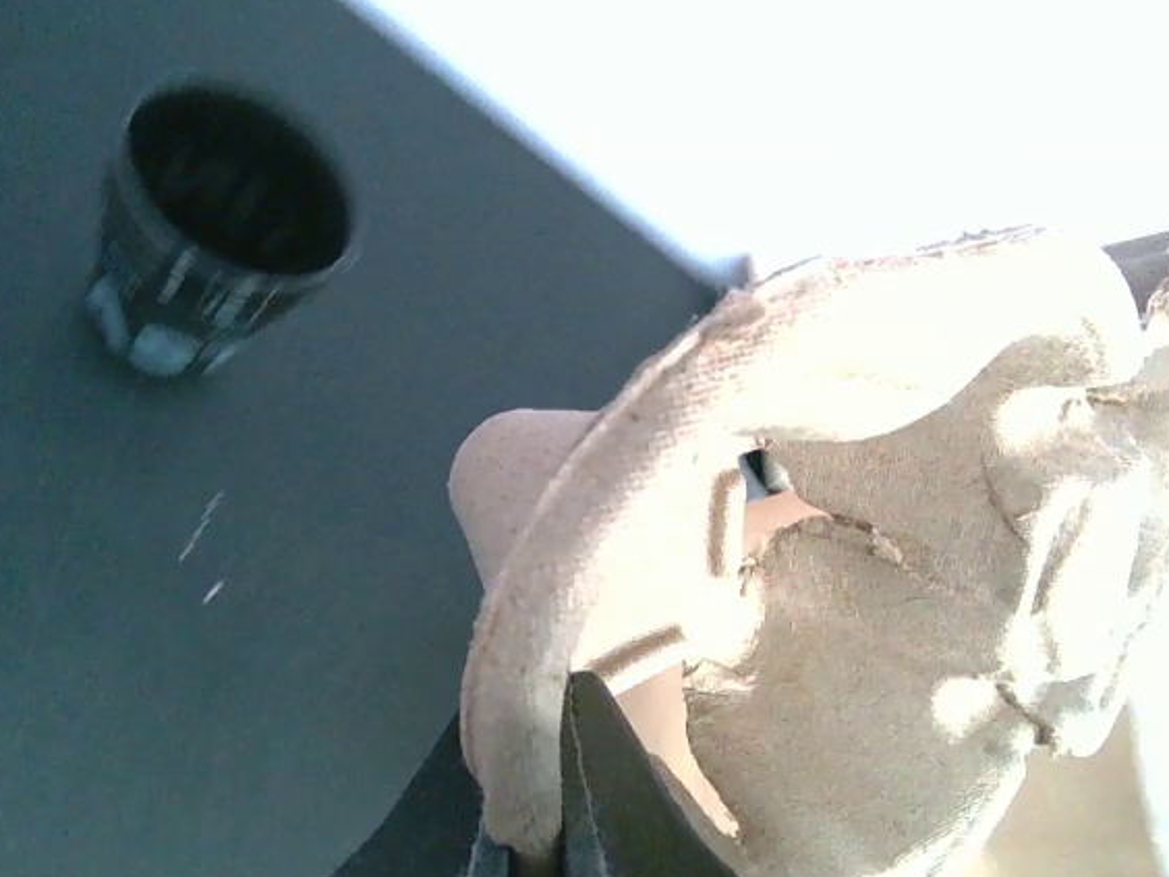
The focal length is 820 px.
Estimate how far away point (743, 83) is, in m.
0.57
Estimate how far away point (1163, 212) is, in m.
0.60
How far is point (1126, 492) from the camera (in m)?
0.12
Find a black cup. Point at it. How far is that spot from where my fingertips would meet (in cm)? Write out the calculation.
Where the fingertips would meet: at (540, 709), depth ≈ 9.6 cm
Black cup: at (226, 227), depth ≈ 36.0 cm
Ahead = object depth - fingertip depth = 36.0 - 9.6 = 26.4 cm
Right of the fingertips ≈ -13.8 cm
Down from the fingertips ≈ -12.3 cm
Distance = sqrt(ahead^2 + right^2 + down^2) = sqrt(26.4^2 + (-13.8)^2 + (-12.3)^2) = 32.2 cm
